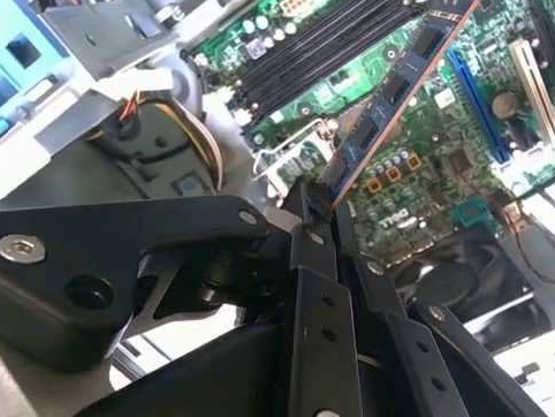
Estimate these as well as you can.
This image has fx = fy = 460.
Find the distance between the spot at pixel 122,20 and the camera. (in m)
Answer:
0.272 m.
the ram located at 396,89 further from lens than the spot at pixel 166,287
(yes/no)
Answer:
Yes.
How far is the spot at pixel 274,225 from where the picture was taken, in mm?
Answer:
126 mm.
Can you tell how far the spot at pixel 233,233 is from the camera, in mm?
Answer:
101 mm.
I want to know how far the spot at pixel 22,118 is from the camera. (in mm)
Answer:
217 mm.
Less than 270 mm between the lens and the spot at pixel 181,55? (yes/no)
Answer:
No.
